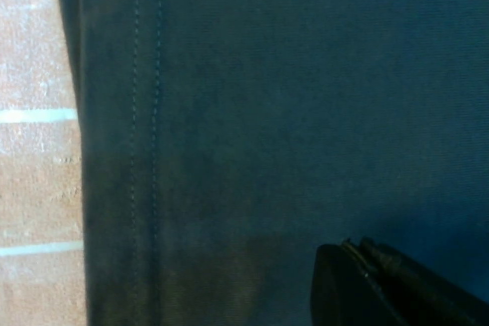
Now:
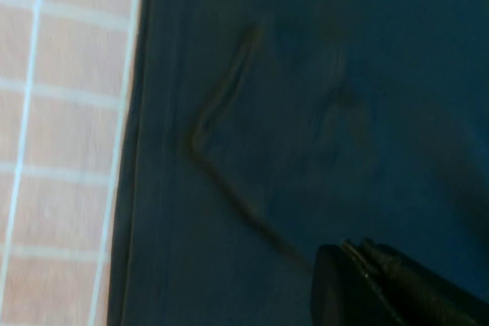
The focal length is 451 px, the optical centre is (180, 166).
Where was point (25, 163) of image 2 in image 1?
out of view
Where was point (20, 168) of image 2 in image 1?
out of view
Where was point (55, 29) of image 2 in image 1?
out of view
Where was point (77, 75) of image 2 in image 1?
out of view
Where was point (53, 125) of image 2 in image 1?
out of view
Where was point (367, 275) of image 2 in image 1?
on the gripper
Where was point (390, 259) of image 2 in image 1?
on the gripper
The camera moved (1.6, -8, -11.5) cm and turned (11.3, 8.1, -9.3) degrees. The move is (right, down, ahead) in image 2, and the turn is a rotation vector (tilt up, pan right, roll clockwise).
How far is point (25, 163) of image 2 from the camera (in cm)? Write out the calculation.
In image 1: out of view, so can't triangulate
Depth ≈ 23.2 cm
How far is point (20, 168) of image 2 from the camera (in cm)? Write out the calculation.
In image 1: out of view, so can't triangulate
Depth ≈ 23.2 cm
